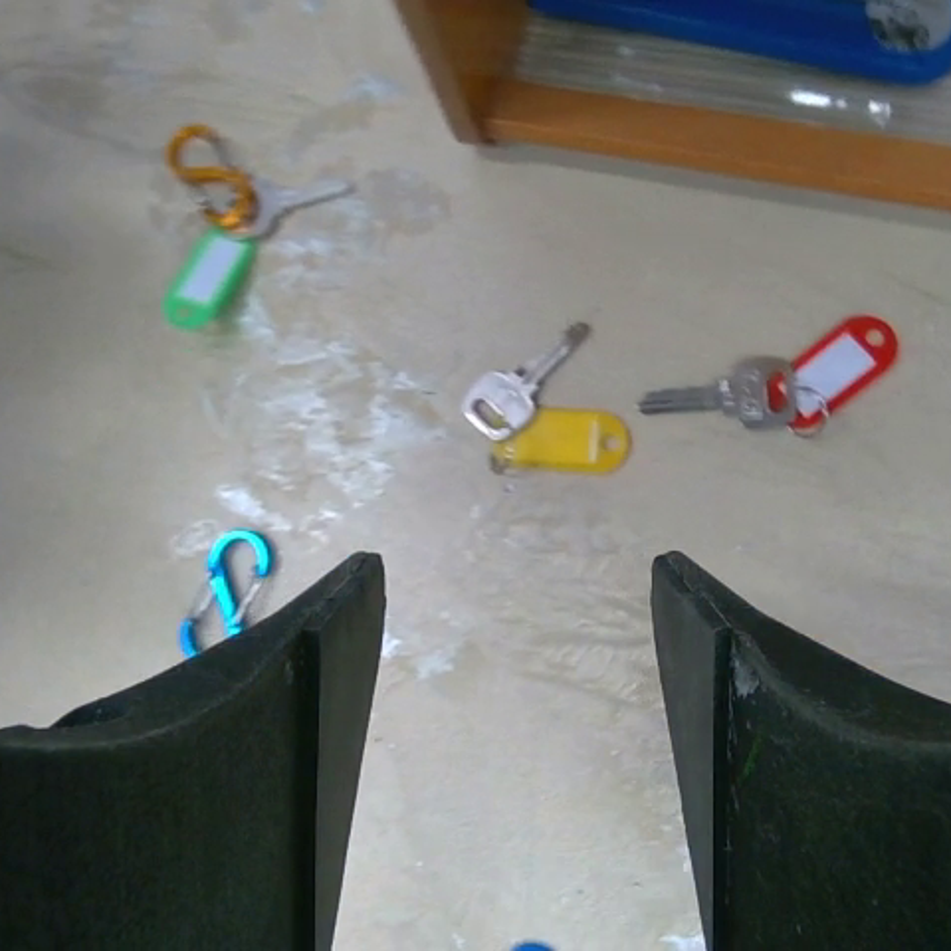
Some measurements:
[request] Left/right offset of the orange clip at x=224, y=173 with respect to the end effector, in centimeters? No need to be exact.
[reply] Best guess: 12 cm left.
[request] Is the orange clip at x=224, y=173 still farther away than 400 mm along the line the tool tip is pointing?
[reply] No
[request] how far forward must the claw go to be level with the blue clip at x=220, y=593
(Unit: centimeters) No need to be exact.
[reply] 7 cm ahead.
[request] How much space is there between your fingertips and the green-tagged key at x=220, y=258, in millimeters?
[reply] Looks like 217 mm.
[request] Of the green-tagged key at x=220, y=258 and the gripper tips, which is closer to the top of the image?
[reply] The green-tagged key at x=220, y=258 is closer to the top edge than the gripper tips.
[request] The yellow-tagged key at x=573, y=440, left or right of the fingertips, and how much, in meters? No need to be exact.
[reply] Close to 0.02 m right.
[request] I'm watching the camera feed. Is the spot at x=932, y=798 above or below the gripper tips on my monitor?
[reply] In the photo, the spot at x=932, y=798 is below the gripper tips.
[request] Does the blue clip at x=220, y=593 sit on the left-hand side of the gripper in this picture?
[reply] Yes
